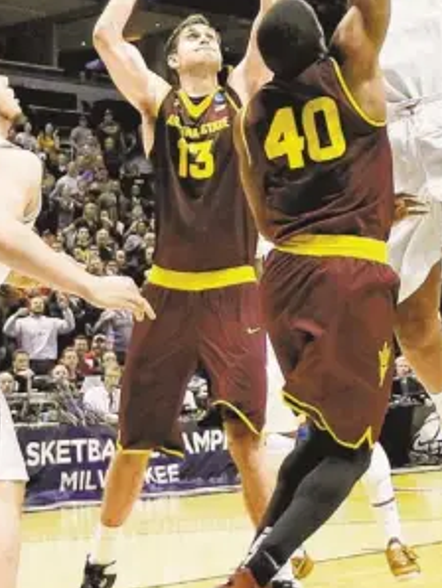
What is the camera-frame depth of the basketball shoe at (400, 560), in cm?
621.5
